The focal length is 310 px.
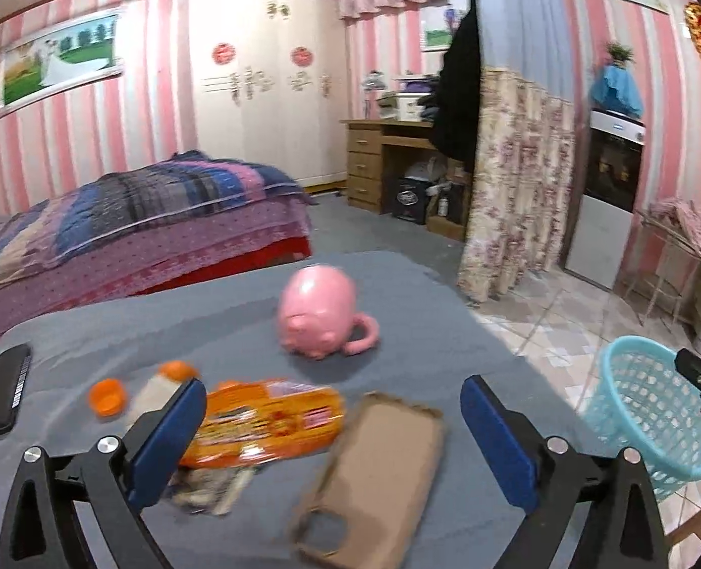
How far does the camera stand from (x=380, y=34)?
7.367 feet

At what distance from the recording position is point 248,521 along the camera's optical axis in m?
0.160

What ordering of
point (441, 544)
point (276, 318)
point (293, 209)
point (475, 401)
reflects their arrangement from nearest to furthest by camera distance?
1. point (475, 401)
2. point (441, 544)
3. point (276, 318)
4. point (293, 209)

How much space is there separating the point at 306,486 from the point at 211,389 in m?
0.133

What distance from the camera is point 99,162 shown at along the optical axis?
1972 mm

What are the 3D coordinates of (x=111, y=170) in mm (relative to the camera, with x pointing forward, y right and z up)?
(2090, -2162, 1071)

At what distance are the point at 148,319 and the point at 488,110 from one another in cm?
114.0

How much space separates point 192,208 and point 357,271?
0.831 m

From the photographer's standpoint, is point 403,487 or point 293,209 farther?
point 293,209

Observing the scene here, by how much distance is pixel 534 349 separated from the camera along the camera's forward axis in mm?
1031

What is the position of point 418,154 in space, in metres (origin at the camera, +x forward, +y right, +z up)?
(2.223, 0.533, 1.000)

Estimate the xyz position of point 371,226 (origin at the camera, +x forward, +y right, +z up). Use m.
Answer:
(2.148, 0.149, 0.402)

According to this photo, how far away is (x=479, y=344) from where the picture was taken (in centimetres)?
32.6

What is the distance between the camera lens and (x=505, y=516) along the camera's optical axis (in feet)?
0.519

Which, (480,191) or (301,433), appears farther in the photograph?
(480,191)

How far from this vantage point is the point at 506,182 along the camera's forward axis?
0.990 meters

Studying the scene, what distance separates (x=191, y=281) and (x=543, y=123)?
62.23 inches

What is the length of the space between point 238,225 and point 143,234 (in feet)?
1.234

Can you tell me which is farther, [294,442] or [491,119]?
[491,119]

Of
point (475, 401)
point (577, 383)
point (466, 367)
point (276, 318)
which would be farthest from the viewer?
point (577, 383)

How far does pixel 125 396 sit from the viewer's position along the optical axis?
241 millimetres

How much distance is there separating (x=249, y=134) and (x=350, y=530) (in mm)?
2740

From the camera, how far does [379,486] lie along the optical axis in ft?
0.619
